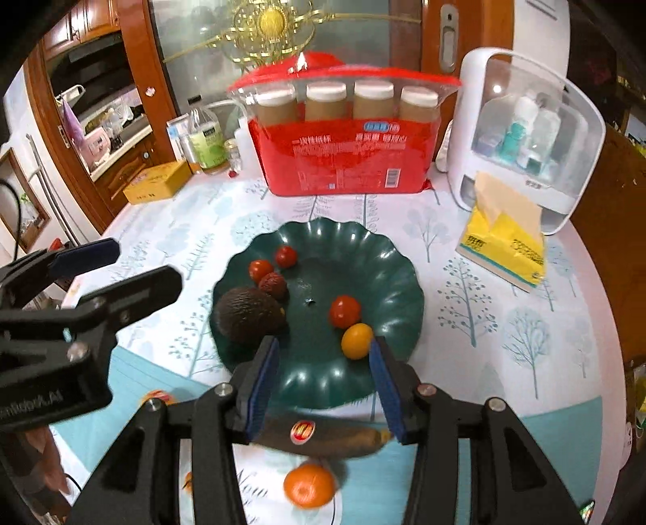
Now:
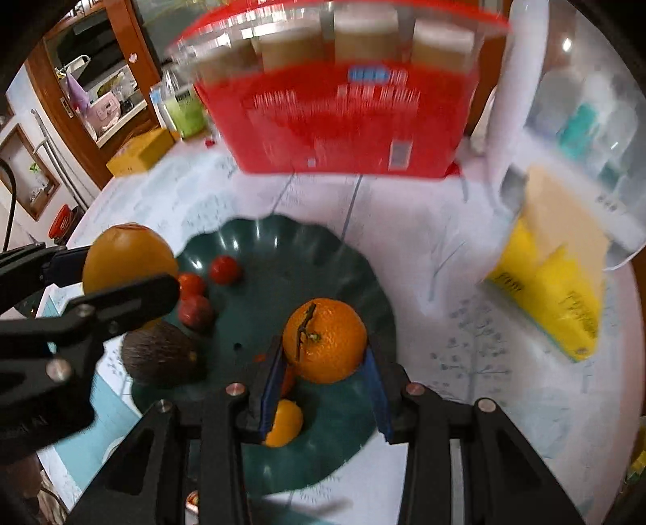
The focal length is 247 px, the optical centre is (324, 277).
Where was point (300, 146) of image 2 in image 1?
[326, 175]
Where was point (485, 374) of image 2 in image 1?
[475, 300]
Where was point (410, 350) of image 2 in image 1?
[424, 290]
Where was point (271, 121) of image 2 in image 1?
[309, 155]
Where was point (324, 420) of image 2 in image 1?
[386, 335]
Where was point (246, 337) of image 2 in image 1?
[315, 297]
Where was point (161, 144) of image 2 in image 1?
[182, 175]
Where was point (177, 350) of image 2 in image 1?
[273, 304]
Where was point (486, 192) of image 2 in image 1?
[451, 196]
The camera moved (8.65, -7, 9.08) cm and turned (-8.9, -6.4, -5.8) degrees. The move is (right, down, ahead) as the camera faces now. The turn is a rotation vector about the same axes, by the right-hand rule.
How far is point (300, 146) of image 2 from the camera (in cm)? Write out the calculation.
Same point in image 1: (326, 175)
Lens distortion: too large to triangulate
Depth ~ 24.0 cm
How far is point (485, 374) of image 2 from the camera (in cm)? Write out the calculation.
Same point in image 1: (475, 300)
Lens distortion: too large to triangulate
Depth ~ 15.8 cm
